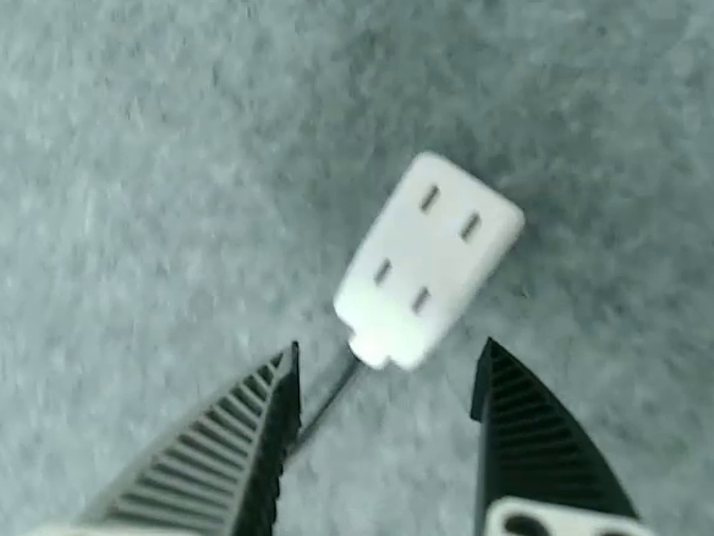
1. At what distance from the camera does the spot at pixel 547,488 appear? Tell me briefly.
Approximately 8.4 centimetres.
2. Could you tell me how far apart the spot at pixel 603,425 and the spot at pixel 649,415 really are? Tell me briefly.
That's roughly 1.2 centimetres.
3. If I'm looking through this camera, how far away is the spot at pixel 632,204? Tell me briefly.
That's 13.8 centimetres.
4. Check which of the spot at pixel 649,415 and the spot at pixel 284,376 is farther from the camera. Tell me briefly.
The spot at pixel 649,415 is the farther one.
